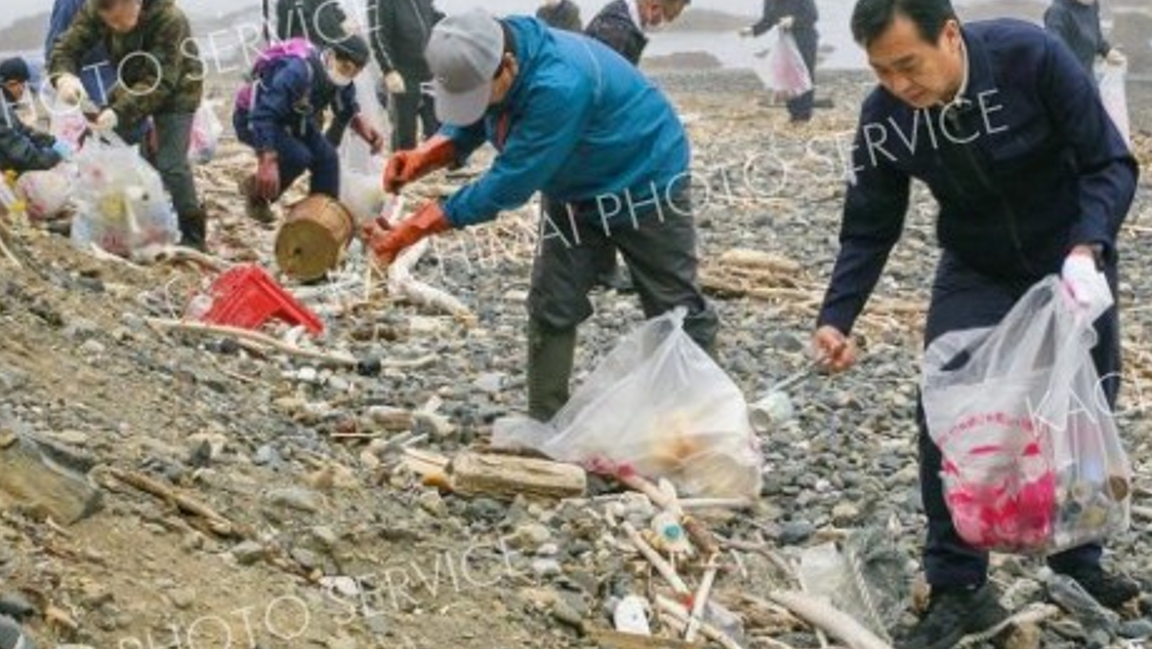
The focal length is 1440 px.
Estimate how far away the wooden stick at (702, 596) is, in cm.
411.3
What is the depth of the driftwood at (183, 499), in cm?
380.9
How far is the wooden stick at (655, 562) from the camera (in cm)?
430.9
